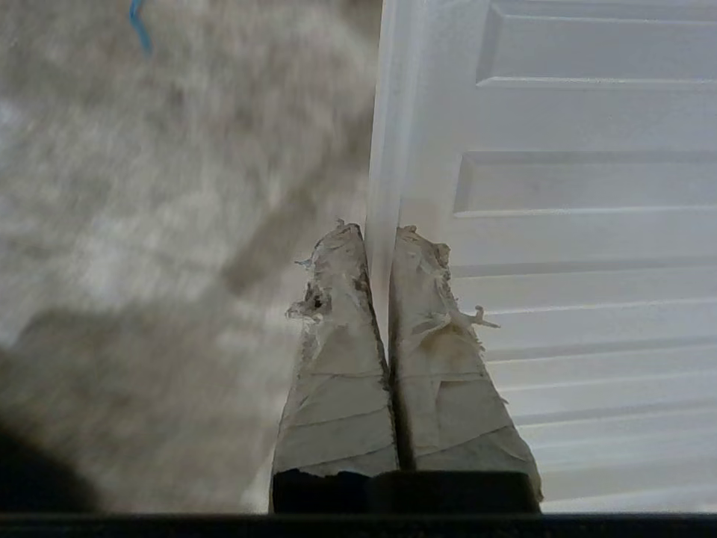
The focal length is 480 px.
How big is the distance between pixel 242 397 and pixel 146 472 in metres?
0.142

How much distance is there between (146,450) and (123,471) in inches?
1.74

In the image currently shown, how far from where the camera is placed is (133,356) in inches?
13.68

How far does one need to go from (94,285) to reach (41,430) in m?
0.176

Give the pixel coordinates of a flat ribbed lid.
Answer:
[602, 187]

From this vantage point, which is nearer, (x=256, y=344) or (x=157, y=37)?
(x=157, y=37)

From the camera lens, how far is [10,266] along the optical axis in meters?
0.308

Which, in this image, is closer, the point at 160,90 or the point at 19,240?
the point at 160,90

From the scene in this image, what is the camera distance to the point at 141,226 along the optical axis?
292 millimetres

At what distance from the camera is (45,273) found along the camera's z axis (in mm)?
310

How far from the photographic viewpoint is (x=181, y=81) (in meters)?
0.249

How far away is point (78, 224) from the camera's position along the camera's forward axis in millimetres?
291

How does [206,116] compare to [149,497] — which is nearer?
[206,116]

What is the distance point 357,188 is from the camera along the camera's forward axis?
0.279 metres

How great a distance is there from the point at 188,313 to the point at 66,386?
5.30 inches

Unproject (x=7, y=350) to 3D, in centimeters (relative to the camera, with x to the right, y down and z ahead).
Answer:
(-26.5, 6.1, 34.6)

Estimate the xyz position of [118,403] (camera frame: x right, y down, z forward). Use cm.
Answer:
(-19.3, 10.8, 37.4)

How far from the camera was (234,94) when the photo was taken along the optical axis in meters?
0.252
